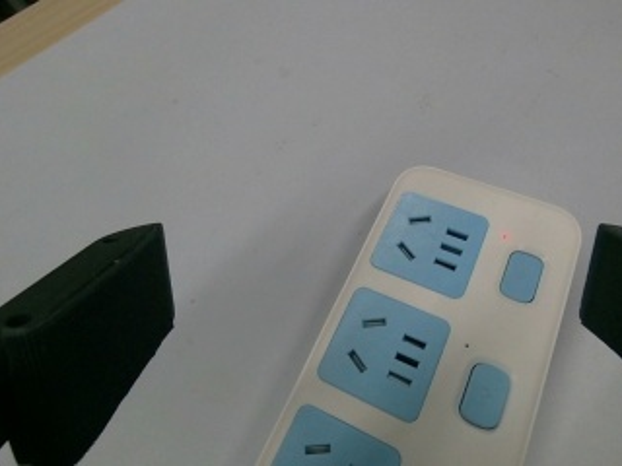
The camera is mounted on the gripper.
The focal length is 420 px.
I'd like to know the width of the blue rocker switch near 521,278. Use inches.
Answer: 0.5 in
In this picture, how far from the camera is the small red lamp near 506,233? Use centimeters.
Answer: That's 15.1 cm.
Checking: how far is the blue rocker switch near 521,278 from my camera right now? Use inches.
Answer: 5.6 in or so.
